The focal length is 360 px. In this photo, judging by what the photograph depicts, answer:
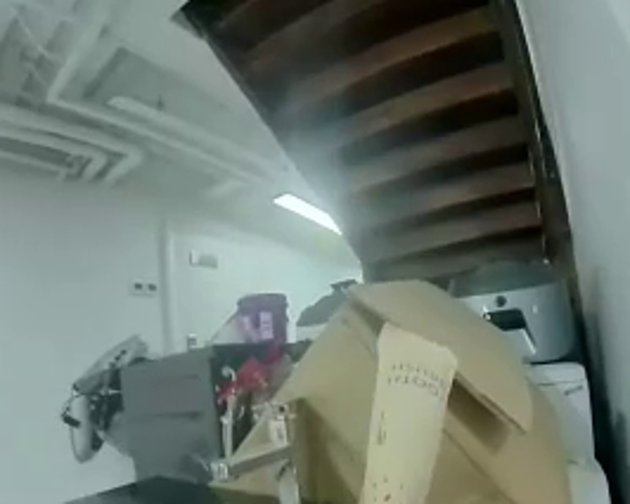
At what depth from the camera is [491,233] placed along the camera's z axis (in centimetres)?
220.0

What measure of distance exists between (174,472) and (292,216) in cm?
368.5

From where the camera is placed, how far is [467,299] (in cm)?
138.5

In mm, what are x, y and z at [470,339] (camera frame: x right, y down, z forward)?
(234, 125, 499)

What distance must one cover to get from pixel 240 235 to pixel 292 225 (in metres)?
0.825

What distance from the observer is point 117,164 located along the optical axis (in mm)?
2582

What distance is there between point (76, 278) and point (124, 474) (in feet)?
4.543

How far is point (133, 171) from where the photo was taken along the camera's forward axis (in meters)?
2.972

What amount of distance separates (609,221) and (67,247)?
303.2cm

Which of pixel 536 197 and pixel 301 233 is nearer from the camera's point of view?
pixel 536 197

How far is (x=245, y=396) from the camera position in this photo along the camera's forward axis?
2.692ft

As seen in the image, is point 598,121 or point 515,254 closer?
point 598,121

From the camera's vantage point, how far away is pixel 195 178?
343.5cm

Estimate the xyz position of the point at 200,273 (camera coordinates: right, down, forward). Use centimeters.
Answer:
(-101.1, 16.0, 323.4)

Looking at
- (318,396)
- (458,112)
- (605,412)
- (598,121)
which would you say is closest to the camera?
(318,396)

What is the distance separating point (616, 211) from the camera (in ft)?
2.914

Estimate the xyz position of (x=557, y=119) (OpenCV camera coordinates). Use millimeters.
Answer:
(1273, -821, 1766)

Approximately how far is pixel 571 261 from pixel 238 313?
2159 millimetres

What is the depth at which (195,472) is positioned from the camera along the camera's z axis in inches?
33.30

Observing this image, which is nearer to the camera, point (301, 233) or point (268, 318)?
point (268, 318)

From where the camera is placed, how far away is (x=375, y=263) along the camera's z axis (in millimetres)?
2725

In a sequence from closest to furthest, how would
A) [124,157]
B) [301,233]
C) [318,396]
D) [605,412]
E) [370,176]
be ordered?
[318,396] → [605,412] → [370,176] → [124,157] → [301,233]

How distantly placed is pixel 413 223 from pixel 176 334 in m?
2.021
